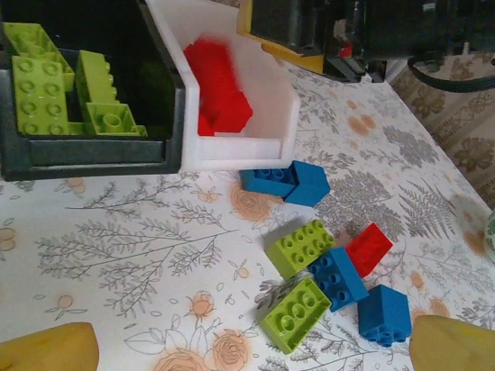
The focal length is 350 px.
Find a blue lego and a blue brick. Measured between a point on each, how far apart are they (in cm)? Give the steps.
Blue lego: pixel (384, 322), depth ≈ 28.9 cm
Blue brick: pixel (312, 187), depth ≈ 34.8 cm
Offset across the image ≈ 12.5 cm
Depth offset = 34.8 − 28.9 = 5.9 cm
Total distance = √(offset across the image² + depth offset²) = √(12.5² + 5.9²) = 13.8 cm
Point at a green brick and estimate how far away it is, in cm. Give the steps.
Position in the image: (296, 315)
Edges: (282, 300), (310, 329)
Apparent size = √((310 − 282)² + (329 − 300)²) = 40 px
True size ≈ 3.1 cm
Distance = focal length × true size ÷ apparent size = 350 × 3.1 ÷ 40 = 27.1 cm
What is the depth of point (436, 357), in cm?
8.1
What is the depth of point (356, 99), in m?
0.592
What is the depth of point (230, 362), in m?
0.243
